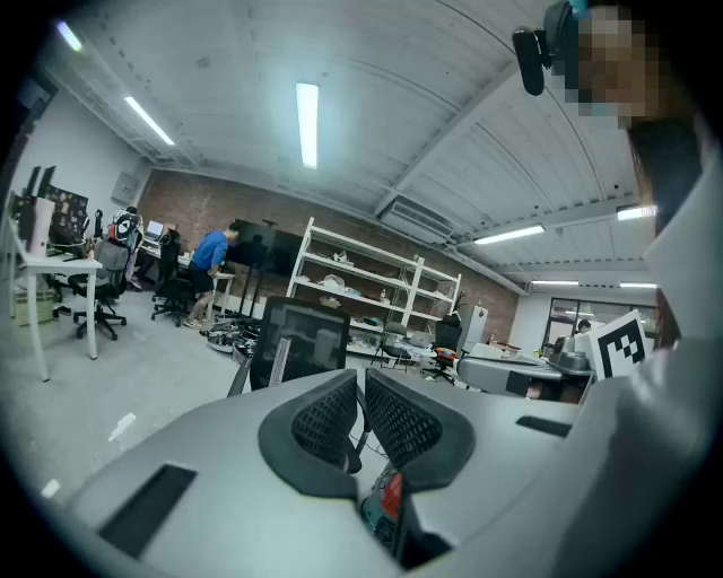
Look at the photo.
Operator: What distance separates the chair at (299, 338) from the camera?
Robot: Maybe 2.9 ft.
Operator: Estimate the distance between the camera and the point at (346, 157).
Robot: It's about 7.4 ft away.
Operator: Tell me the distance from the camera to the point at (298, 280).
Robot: Looks like 8.6 ft.
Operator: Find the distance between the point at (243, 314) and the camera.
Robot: Its depth is about 9.4 ft.
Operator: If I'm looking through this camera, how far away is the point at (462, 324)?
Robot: The point at (462, 324) sits about 12.5 ft away.
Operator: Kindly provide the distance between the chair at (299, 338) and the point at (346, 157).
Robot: Around 8.7 ft.
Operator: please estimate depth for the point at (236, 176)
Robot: It's 9.2 ft away.
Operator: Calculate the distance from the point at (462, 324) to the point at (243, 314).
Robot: I get 15.8 ft.
